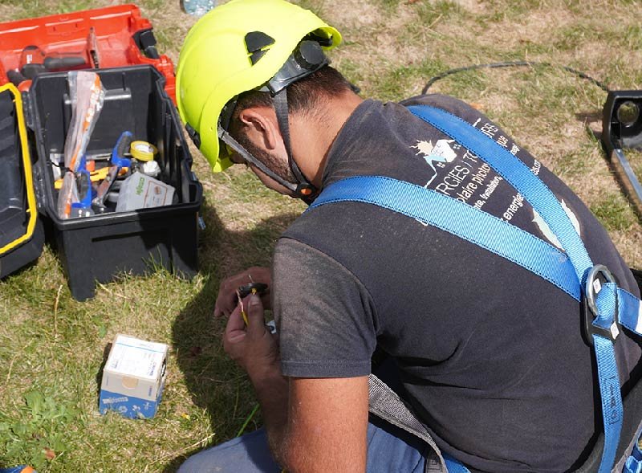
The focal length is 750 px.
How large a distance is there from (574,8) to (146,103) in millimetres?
3783

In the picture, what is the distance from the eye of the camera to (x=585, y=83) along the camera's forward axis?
17.6 feet

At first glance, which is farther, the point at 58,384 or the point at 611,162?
the point at 611,162

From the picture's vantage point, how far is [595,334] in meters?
1.94

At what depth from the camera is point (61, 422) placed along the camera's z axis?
3.18 m

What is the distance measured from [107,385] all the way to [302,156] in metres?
1.49

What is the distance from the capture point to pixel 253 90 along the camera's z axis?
2170 mm

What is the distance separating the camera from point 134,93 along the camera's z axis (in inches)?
165

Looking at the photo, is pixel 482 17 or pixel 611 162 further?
pixel 482 17

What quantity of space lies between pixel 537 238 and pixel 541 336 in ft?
0.82

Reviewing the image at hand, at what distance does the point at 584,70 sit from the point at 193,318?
11.7 feet

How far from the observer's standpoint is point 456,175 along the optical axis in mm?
1966

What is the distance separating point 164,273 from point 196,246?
9.6 inches

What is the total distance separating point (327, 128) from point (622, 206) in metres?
2.89

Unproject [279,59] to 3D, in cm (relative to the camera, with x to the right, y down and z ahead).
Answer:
(-12, -51, 216)

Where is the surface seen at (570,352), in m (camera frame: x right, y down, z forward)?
(0.65, 0.30, 1.96)

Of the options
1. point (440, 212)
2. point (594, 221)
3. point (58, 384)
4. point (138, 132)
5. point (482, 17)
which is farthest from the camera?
point (482, 17)

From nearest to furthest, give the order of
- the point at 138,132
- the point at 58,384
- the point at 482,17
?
the point at 58,384 → the point at 138,132 → the point at 482,17

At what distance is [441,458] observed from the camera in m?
2.18

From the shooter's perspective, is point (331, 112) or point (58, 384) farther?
point (58, 384)

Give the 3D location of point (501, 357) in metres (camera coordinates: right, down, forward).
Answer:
(0.47, 0.31, 1.93)

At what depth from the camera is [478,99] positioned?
5.20m

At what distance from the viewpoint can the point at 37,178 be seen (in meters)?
3.63
